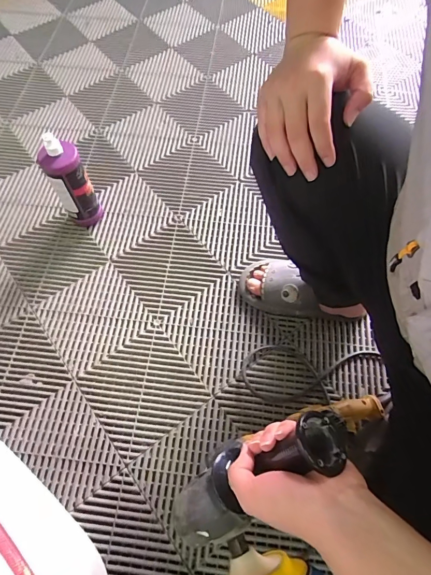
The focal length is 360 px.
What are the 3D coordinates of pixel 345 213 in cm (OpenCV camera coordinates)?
(17.3, -9.9, 47.9)

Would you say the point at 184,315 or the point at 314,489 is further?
the point at 184,315

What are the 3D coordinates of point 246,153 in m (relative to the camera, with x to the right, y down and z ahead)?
(0.088, -0.376, 1.010)

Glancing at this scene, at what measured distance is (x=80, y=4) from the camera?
1399mm

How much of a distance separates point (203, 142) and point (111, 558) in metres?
1.00

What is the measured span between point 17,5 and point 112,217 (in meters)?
1.18

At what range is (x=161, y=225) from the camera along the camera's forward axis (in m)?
0.93

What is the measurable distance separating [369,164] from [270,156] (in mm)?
117

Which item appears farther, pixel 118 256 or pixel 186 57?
pixel 186 57

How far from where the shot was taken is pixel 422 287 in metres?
0.22

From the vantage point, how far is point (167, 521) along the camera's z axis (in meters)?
0.64

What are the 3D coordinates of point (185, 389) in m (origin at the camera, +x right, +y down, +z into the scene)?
(-0.062, 0.210, 0.744)

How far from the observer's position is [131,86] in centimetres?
118.0

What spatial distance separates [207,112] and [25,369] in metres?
0.88

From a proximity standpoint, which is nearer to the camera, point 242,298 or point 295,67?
point 295,67

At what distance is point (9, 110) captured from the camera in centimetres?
113.3

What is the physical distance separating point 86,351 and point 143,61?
101.2 cm

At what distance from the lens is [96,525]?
2.100 feet

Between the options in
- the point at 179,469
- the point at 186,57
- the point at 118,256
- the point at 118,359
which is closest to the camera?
the point at 179,469

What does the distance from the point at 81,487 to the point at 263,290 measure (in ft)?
1.71

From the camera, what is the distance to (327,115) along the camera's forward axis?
369 mm

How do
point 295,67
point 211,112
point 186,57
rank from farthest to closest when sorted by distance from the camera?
point 186,57
point 211,112
point 295,67

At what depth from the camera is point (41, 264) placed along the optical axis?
87.8cm
